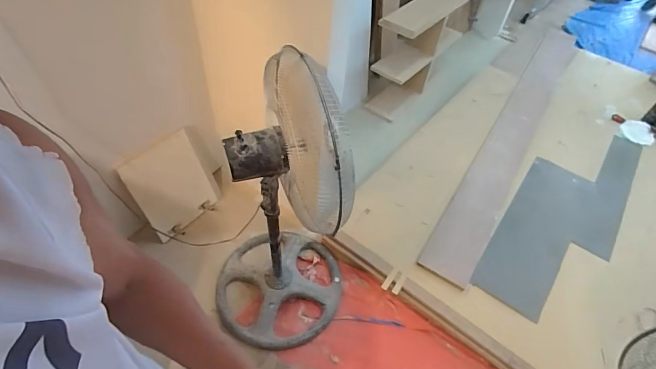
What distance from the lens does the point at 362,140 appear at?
1.914 metres

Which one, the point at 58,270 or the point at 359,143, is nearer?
the point at 58,270

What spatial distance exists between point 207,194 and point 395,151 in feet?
2.926

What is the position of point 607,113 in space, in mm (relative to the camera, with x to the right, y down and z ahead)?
(1487, -378, 2076)

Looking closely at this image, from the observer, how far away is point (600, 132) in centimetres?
199.9

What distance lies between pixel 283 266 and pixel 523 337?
2.860 ft

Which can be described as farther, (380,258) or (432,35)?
(432,35)

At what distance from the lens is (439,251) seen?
1.511 m

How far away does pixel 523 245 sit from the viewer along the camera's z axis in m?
1.584

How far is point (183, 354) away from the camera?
0.467 m

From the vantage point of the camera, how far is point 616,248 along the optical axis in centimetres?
157.6

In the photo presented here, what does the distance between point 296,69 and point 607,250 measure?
148.3 cm

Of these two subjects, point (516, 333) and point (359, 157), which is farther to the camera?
point (359, 157)

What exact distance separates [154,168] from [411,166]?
107.8cm

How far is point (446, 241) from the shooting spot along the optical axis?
153.9 cm

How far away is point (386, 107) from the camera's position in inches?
82.30

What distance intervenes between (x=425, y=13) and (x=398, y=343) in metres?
1.343

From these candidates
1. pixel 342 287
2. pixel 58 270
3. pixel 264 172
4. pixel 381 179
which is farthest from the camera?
pixel 381 179

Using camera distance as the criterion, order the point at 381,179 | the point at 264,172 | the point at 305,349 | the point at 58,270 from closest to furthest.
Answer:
1. the point at 58,270
2. the point at 264,172
3. the point at 305,349
4. the point at 381,179

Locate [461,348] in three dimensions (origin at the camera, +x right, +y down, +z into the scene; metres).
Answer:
(0.475, 0.586, 1.394)

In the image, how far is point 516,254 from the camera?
154.9 centimetres

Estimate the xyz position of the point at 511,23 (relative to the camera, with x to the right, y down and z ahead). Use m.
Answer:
(1.189, -1.044, 2.523)

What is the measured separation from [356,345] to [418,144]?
0.979 metres
